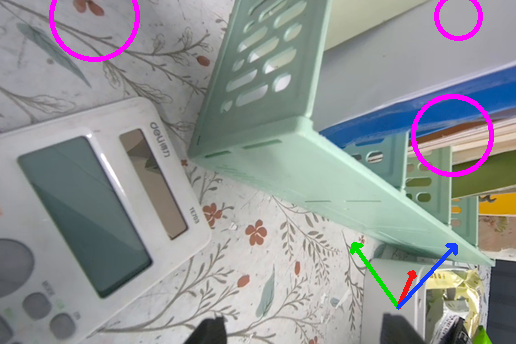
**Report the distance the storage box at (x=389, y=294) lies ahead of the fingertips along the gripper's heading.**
12.2 cm

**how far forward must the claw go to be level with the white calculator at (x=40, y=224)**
2.2 cm

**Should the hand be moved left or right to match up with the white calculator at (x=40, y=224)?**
left

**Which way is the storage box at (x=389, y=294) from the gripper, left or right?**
right

